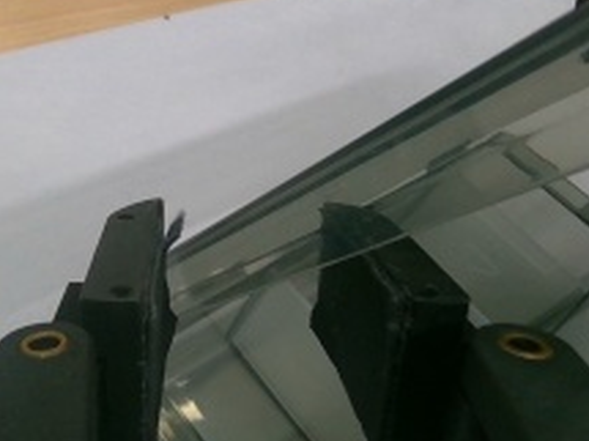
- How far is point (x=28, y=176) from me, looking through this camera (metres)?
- 0.21 metres
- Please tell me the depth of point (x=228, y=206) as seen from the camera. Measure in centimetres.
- 24 centimetres
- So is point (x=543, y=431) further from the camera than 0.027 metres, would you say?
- Yes
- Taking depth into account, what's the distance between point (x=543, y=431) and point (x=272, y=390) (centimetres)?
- 13 centimetres
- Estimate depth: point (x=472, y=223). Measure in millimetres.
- 236 millimetres
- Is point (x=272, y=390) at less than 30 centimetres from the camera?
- Yes
